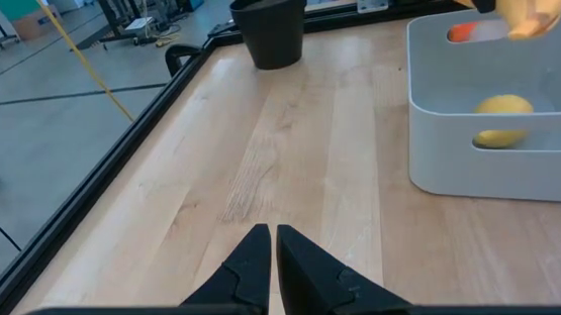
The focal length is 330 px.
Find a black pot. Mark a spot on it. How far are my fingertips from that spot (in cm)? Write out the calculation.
Where the fingertips would meet: pixel (275, 242), depth ≈ 11.0 cm
Black pot: pixel (270, 30), depth ≈ 48.5 cm
Forward = object depth - fingertip depth = 48.5 - 11.0 = 37.5 cm
Right of the fingertips ≈ 2.7 cm
Down from the fingertips ≈ -24.8 cm
Total distance = √(forward² + right² + down²) = √(37.5² + 2.7² + (-24.8)²) = 45.0 cm
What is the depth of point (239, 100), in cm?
47.8
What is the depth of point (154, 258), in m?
0.292
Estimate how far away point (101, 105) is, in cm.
269.3
